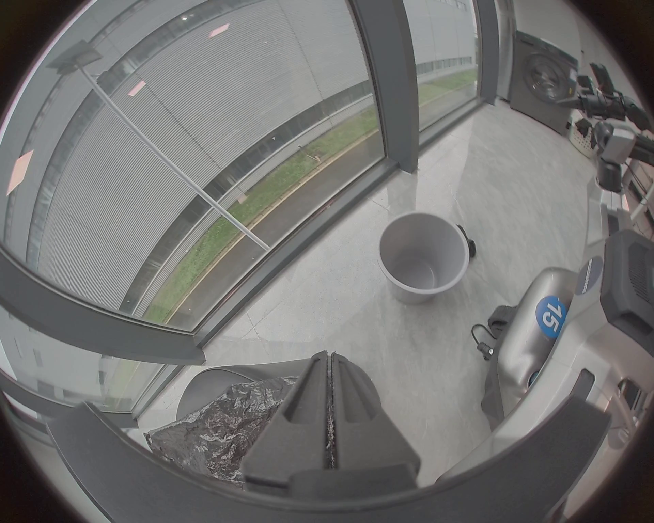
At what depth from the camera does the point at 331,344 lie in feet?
1.933

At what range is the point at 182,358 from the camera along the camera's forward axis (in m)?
0.600

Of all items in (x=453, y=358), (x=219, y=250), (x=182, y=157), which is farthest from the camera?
(x=219, y=250)

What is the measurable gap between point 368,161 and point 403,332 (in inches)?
30.73

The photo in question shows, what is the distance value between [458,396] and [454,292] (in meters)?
0.345

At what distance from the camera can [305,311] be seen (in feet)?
2.209

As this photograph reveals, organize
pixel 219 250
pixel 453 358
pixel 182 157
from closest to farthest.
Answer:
pixel 182 157, pixel 453 358, pixel 219 250

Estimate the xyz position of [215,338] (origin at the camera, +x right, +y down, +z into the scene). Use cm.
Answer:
(-55.5, 38.0, 75.1)

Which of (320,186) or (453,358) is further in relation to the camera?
(320,186)

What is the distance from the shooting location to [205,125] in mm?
344

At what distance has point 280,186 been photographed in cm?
62.2

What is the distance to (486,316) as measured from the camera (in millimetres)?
452

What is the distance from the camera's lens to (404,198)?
74.5cm

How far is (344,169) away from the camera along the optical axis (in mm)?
750

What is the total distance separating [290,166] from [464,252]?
2.005ft

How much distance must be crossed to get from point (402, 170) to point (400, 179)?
73mm

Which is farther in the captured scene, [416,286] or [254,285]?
[254,285]

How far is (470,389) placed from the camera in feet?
1.245

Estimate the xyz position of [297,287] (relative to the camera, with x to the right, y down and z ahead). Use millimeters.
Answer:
(-120, 104, 727)

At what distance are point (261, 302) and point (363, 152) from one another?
0.842 metres

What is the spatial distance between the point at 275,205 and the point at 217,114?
1.237 feet

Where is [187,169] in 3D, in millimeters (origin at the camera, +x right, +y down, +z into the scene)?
(-401, -268, 388)

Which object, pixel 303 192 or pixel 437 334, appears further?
pixel 303 192
